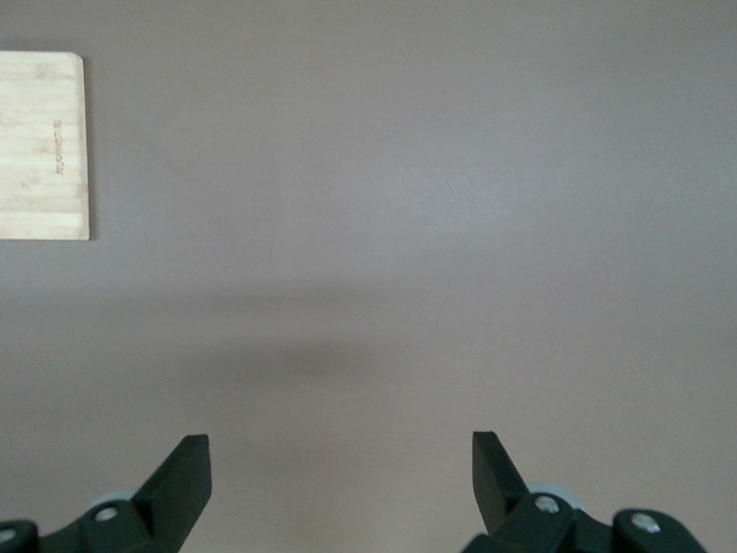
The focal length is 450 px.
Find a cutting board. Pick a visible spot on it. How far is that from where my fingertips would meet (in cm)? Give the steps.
Where the fingertips would meet: pixel (342, 440), depth ≈ 16.4 cm
Cutting board: pixel (44, 204), depth ≈ 58.1 cm
Forward = object depth - fingertip depth = 58.1 - 16.4 = 41.7 cm
Right of the fingertips ≈ -42.0 cm
Down from the fingertips ≈ -15.7 cm
Straight-line distance = sqrt(forward^2 + right^2 + down^2) = sqrt(41.7^2 + (-42.0)^2 + (-15.7)^2) = 61.2 cm
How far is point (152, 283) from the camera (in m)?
0.603
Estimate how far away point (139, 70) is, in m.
0.577
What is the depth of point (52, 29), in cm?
57.5
